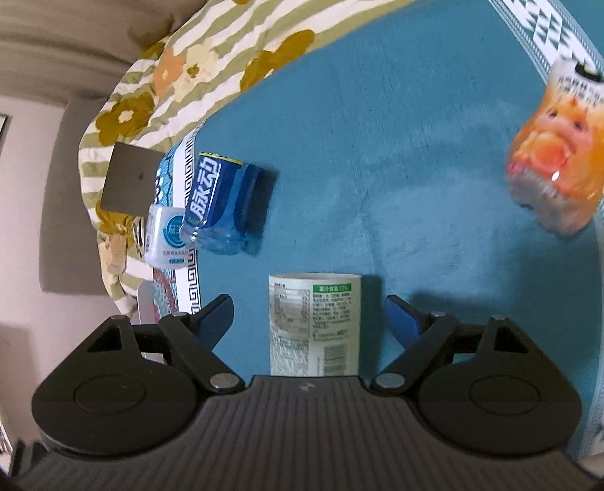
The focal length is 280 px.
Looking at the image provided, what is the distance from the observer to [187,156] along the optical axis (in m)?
0.372

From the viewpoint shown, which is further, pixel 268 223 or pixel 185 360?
pixel 268 223

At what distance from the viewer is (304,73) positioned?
0.820 ft

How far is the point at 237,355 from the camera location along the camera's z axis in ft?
0.920

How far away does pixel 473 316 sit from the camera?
0.498 feet

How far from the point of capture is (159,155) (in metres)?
0.830

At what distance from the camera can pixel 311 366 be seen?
0.150m

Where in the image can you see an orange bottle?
(558, 170)

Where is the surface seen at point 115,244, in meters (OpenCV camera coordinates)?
(-0.784, 0.048, 0.967)

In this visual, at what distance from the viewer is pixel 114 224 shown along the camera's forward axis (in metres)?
0.983

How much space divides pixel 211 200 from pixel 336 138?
0.116 meters

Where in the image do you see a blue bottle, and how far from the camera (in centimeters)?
(223, 208), 23.3 centimeters

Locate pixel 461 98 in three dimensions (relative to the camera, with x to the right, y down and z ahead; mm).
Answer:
(110, -95, 162)

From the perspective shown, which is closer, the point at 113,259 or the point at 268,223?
the point at 268,223

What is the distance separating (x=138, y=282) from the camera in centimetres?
93.4

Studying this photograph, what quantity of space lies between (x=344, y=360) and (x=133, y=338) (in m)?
0.122

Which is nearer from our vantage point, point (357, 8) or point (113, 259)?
point (357, 8)

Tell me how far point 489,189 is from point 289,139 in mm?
178

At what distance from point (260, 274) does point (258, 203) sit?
69 mm
